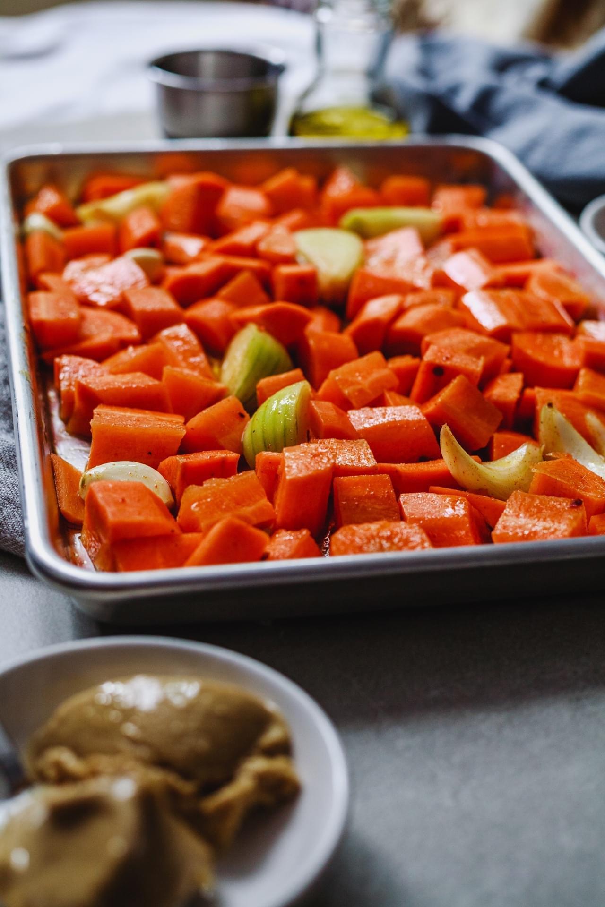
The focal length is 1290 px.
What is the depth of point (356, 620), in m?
0.411
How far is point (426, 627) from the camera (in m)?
0.412
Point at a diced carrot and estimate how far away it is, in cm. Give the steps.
Location: (513, 313)
Endpoints: (460, 306), (572, 321)
Size in pixels = sqrt((572 - 460)**2 + (321 - 306)**2) = 113 px
Real size ~ 4.5 cm
Distance from the camera = focal length * real size / size in pixels = 1290 * 4.5 / 113 = 51.4 cm
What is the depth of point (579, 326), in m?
0.528
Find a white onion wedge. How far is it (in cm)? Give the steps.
Location: (490, 472)
Endpoints: (444, 459), (531, 476)
Size in pixels = sqrt((531 - 444)**2 + (476 - 459)**2) = 89 px
Real size ~ 3.1 cm
Distance from the camera = focal length * real size / size in pixels = 1290 * 3.1 / 89 = 44.9 cm
